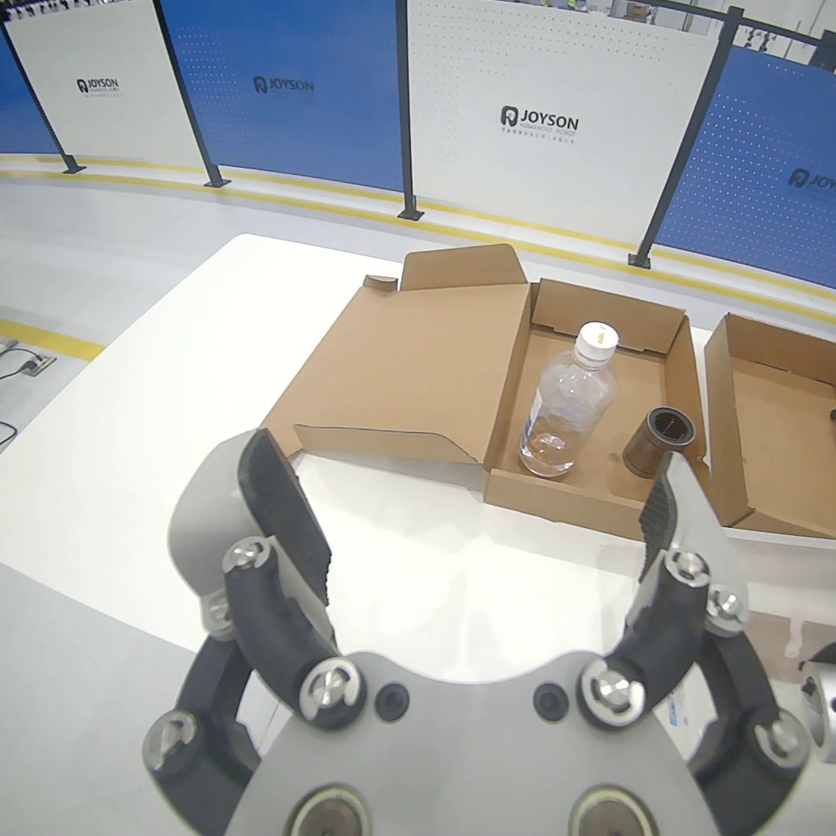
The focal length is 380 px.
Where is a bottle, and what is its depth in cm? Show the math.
Location: (575, 393)
Edge pixels: (540, 380), (600, 417)
Size in pixels = √((600 - 540)² + (417 - 380)²) = 70 px
True size ≈ 6.2 cm
Depth = focal length × true size / size in pixels = 380 × 6.2 / 70 = 33.7 cm
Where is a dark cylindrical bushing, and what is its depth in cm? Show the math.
Location: (666, 431)
Edge pixels: (631, 471), (683, 413)
Size in pixels = √((683 - 631)² + (471 - 413)²) = 78 px
True size ≈ 8.2 cm
Depth = focal length × true size / size in pixels = 380 × 8.2 / 78 = 39.9 cm
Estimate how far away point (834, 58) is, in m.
1.347
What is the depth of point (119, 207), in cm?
232.5
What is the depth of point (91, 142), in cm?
255.6
